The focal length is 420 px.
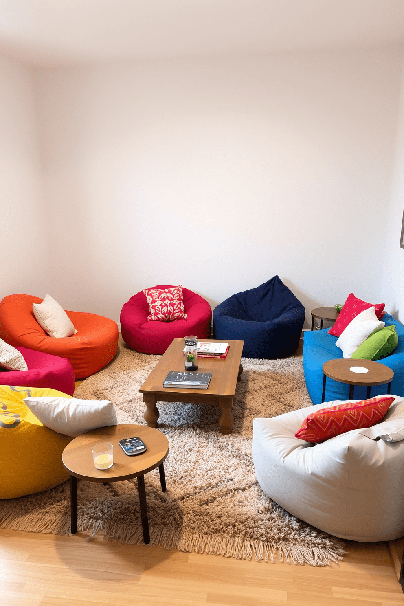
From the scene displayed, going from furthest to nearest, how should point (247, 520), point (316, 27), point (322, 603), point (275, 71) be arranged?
point (275, 71) > point (316, 27) > point (247, 520) > point (322, 603)

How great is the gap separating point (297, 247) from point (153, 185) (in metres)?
1.82

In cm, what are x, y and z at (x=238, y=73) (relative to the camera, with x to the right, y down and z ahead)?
(39, -246, 454)

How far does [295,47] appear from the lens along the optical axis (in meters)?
4.27

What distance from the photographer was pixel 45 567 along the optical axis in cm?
196

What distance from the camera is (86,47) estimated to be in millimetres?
4223

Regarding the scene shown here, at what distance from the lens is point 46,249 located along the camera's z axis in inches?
206

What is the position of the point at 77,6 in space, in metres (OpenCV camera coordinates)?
(-0.96, -2.30, 3.29)

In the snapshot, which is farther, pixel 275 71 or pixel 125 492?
pixel 275 71

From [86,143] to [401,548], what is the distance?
4836 millimetres

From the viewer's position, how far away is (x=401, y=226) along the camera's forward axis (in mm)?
3863

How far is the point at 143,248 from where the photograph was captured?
516cm

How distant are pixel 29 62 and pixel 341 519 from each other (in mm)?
5188

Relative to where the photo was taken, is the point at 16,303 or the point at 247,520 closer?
the point at 247,520

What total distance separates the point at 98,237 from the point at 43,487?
11.2 ft

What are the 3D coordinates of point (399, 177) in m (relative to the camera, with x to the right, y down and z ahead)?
(1.92, -1.22, 4.13)

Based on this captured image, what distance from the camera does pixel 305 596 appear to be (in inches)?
70.7

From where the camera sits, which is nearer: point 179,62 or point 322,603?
point 322,603

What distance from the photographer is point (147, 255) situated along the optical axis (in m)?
5.17

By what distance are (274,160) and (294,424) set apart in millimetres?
3203

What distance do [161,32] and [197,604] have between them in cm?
426

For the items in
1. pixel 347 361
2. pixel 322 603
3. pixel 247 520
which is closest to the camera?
pixel 322 603

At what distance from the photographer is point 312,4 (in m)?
3.31
